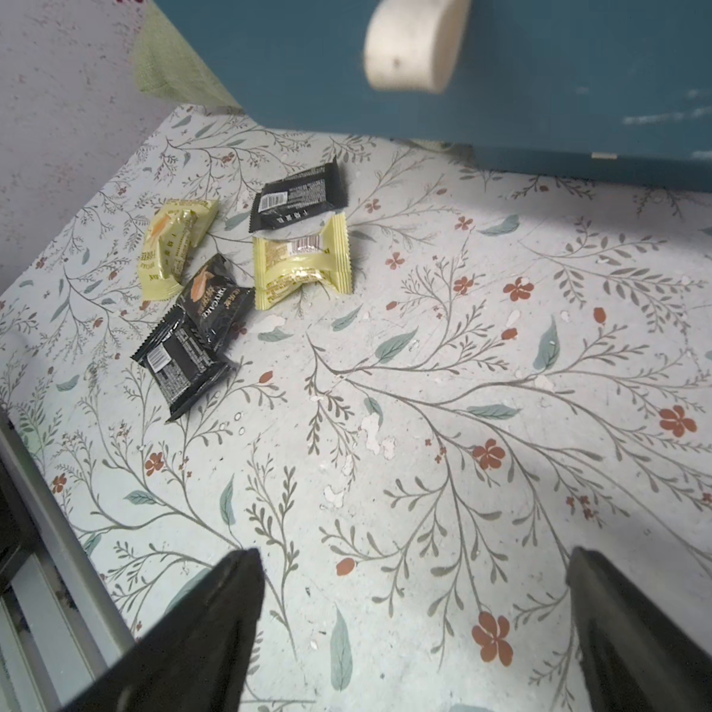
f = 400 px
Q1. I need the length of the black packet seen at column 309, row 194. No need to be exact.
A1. Looks like 8 cm.

